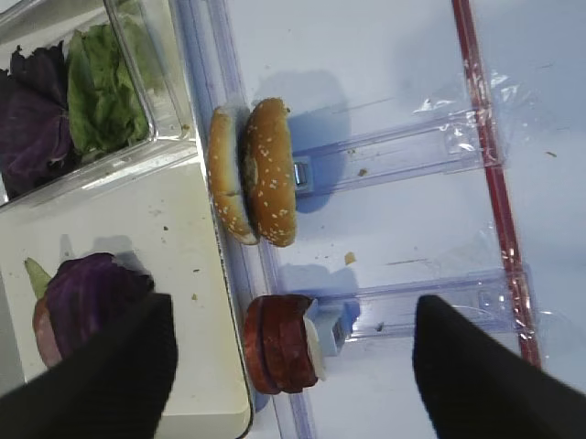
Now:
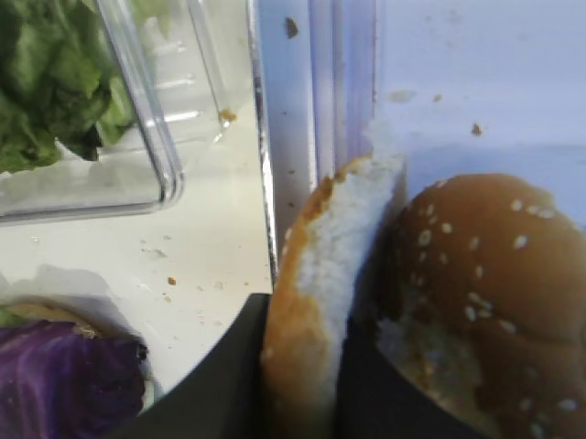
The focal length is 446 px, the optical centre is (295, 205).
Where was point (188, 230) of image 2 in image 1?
[172, 193]
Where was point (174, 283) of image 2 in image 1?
[167, 229]
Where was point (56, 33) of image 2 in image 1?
[112, 98]
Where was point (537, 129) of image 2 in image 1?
[310, 102]
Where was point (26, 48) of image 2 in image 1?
[99, 105]
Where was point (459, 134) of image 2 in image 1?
hidden
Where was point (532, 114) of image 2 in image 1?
[306, 96]
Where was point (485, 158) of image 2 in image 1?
[295, 120]
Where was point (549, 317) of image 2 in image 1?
[264, 118]
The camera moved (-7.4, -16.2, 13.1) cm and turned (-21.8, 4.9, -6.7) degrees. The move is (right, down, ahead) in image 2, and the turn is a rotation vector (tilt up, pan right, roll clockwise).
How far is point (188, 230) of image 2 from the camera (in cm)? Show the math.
Same point in image 1: (172, 193)
Lens distortion: small
With the camera's turn undone = (172, 193) rotated by (21.8, -4.9, 6.7) degrees = (129, -10)
Shift in y = -10 − 230 = -240 px
Pixels from centre = -10 − 205 = -215 px
Depth = (focal length × move down − pixels from centre × move ahead) / shift = (446 × (-16.2) − (-215) × 13.1) / (-240) = (-7225.2 − (-2816.5)) / (-240) = -4408.7 / (-240) = 18.4 cm
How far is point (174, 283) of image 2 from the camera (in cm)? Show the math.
Same point in image 1: (167, 229)
Lens distortion: small
With the camera's turn undone = (167, 229) rotated by (21.8, -4.9, 6.7) degrees = (123, 33)
Shift in y = 33 − 283 = -250 px
Pixels from centre = 33 − 205 = -172 px
Depth = (focal length × move down − pixels from centre × move ahead) / shift = (446 × (-16.2) − (-172) × 13.1) / (-250) = (-7225.2 − (-2253.2)) / (-250) = -4972 / (-250) = 19.9 cm
